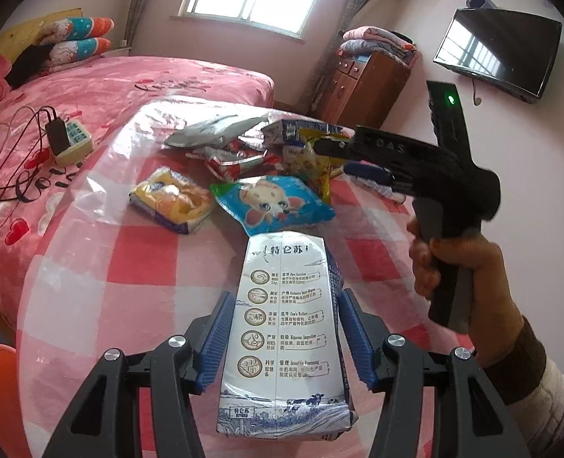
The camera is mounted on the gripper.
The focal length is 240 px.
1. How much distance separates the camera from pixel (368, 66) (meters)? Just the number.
1.158
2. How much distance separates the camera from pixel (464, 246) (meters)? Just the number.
0.139
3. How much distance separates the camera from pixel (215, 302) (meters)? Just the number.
0.153
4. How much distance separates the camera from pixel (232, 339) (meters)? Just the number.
0.096
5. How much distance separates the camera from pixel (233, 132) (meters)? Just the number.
0.257
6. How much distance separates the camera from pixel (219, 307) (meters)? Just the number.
0.099
